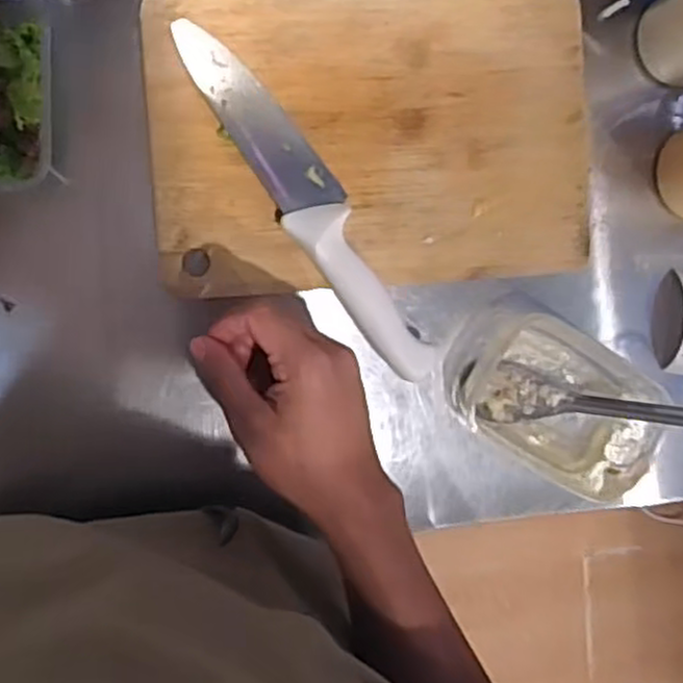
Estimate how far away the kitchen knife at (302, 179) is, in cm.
51.4
